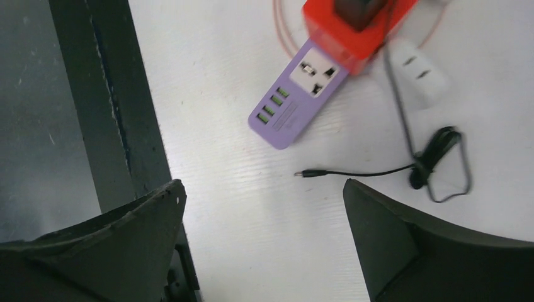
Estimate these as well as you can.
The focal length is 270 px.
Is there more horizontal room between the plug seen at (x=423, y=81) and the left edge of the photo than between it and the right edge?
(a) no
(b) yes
(b)
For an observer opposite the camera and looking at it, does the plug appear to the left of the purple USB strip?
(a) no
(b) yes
(b)
